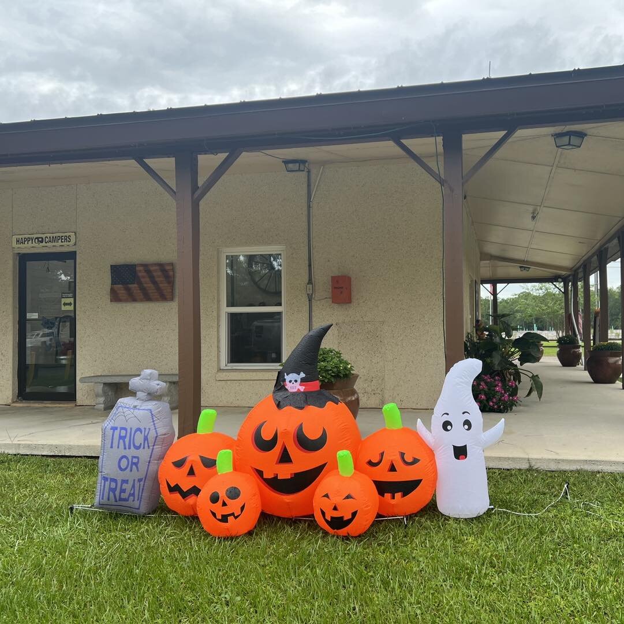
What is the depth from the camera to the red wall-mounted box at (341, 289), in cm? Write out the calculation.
Opposite edges: (341, 275), (341, 304)
Actual size across the line of sight ≈ 35.9 cm
Size in pixels = 304 − 275 = 29 px
Focal length ≈ 580 px
Distance from the camera = focal length × actual size / size in pixels = 580 × 35.9 / 29 = 718.0 cm
